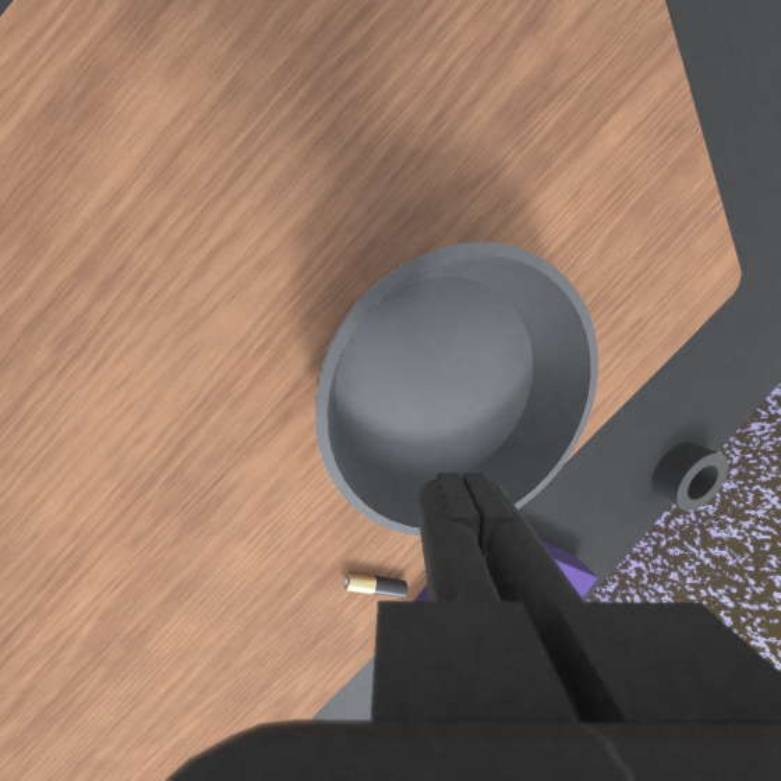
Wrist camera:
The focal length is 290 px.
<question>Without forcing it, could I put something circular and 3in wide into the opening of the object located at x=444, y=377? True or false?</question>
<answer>true</answer>
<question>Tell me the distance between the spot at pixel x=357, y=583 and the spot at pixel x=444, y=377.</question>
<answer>about 6in</answer>
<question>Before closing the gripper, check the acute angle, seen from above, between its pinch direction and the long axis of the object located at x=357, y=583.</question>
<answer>about 27°</answer>
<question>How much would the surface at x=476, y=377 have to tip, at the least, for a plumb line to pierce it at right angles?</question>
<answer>about 0°</answer>
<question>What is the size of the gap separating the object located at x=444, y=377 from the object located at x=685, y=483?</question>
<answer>about 6in</answer>
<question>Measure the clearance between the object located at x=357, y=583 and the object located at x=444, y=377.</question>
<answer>about 3in</answer>
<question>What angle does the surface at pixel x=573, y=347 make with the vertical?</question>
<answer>about 4°</answer>
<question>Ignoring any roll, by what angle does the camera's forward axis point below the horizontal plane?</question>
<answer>about 67°</answer>
